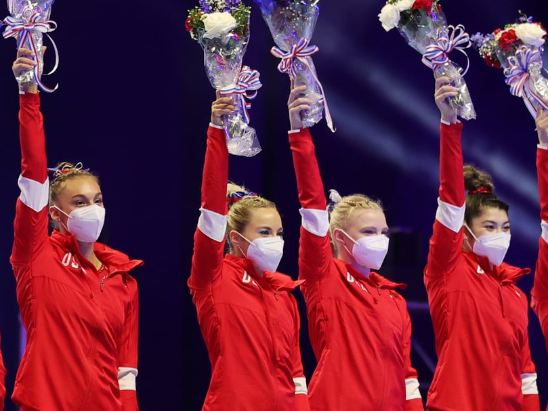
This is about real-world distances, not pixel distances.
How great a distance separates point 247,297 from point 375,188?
13856 millimetres

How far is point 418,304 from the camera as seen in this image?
60.1 ft

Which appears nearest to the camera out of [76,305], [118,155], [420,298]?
[76,305]

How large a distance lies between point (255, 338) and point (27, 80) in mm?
1281

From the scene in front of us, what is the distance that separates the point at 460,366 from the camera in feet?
34.5

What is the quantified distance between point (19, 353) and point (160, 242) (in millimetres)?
2018

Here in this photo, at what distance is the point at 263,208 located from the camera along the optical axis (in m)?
10.5

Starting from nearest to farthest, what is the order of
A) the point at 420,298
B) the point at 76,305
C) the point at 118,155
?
the point at 76,305, the point at 420,298, the point at 118,155

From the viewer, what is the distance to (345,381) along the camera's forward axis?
33.3 ft

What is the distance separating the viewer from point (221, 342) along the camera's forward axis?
10005mm

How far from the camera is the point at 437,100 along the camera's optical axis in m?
10.6

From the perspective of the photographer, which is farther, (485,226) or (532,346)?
(532,346)

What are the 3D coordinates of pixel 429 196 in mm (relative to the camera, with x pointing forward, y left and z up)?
(23838, -1218, 68)

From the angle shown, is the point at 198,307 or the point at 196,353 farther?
the point at 196,353

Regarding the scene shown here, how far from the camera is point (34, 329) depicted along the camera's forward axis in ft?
31.2

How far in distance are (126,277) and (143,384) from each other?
13586 millimetres

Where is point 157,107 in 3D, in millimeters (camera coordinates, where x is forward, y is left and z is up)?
(23754, 909, 761)

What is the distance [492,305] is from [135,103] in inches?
515

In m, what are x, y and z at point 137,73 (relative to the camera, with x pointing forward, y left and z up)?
(23.68, 1.06, 1.03)

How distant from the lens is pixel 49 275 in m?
9.54

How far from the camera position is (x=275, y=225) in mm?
10411

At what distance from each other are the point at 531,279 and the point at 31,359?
14540 millimetres

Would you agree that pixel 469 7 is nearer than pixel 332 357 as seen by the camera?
No
